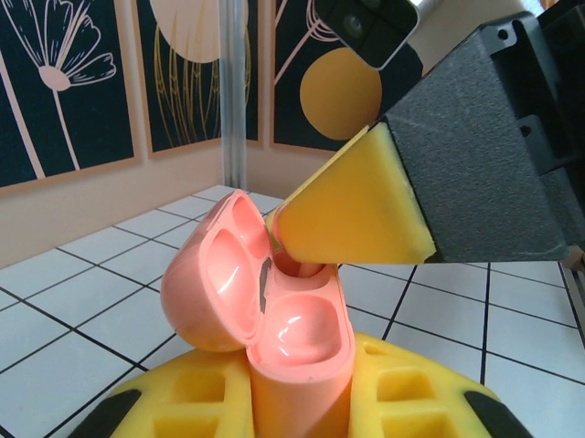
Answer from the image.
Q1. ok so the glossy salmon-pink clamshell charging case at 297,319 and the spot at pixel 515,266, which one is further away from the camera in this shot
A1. Probably the spot at pixel 515,266.

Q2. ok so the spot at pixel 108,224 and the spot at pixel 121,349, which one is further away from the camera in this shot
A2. Probably the spot at pixel 108,224.

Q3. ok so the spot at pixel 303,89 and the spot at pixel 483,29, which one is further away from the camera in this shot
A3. Probably the spot at pixel 303,89.

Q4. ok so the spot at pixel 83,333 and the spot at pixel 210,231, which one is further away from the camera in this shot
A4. Probably the spot at pixel 83,333.

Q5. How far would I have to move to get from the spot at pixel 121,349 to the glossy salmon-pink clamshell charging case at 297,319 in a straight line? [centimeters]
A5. I'd say 35.5 centimetres.

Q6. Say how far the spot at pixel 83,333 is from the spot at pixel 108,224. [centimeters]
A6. About 28.9 centimetres apart.

